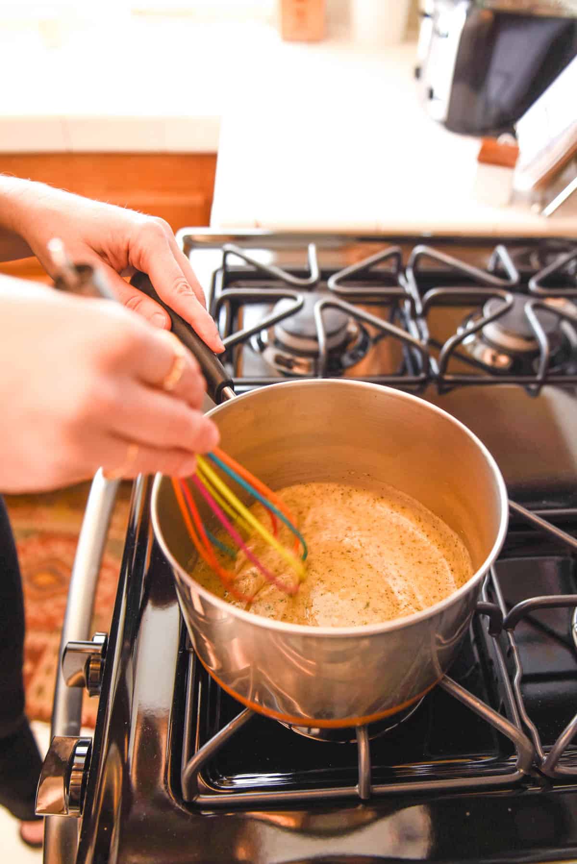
From this photo, how wide is the burner cap at (306, 326)? Roughly is fine.
approximately 5 centimeters
From this photo, how wide is the pot rim? Roughly is fine.
approximately 15 centimeters
Compute the depth of the gold ring on finger at (176, 363) in camera coordinates. Roughly is fine.
approximately 39 centimeters
If you stretched a string from the pot rim at (361, 627) straight to the gold ring on finger at (176, 363), how long would it be? Roughly is fine.
approximately 14 centimeters
Pick the nearer of the burner cap at (306, 326) and the pot rim.
the pot rim
